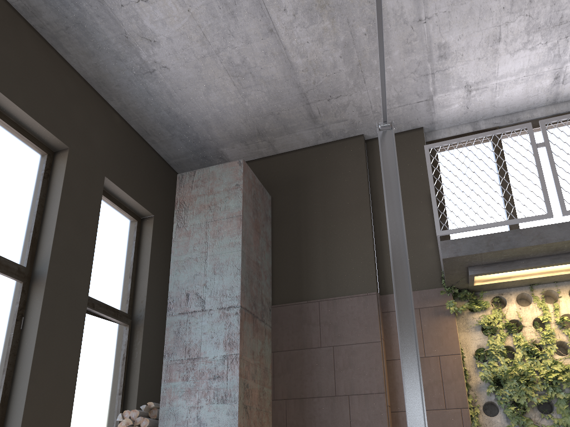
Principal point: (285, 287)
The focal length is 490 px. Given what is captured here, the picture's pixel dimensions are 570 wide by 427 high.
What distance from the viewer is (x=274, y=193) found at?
5872 millimetres

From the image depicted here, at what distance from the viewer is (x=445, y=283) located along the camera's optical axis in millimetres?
4668

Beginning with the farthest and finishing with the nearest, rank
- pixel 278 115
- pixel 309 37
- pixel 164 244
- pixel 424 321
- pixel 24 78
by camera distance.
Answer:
pixel 164 244
pixel 278 115
pixel 424 321
pixel 309 37
pixel 24 78

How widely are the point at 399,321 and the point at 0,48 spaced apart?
13.3 feet

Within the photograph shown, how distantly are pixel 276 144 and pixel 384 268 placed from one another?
2.03 m

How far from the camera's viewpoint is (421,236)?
17.0 ft

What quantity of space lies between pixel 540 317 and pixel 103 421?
4.32 metres

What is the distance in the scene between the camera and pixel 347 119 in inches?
216

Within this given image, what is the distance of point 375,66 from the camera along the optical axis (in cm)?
478

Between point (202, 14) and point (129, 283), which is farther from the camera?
point (129, 283)

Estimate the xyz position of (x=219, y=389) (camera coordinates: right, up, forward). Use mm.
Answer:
(-584, -916, 4359)

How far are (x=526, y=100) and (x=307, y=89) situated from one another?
7.77 feet

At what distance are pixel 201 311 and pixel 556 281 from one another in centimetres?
341

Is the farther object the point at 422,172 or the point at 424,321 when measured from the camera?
the point at 422,172

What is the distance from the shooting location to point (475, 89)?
5.08 meters

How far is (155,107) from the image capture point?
5259 millimetres

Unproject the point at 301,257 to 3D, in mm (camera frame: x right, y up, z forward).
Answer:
(190, 327, 5452)

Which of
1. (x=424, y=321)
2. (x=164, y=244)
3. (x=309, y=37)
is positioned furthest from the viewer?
(x=164, y=244)

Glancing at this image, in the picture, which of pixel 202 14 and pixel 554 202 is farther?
pixel 554 202

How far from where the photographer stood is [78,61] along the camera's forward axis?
4.67 meters

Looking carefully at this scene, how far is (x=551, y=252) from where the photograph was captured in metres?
4.04

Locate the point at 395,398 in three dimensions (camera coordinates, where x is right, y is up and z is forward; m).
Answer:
(1.07, -1.08, 4.71)

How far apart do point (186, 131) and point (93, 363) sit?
279 cm
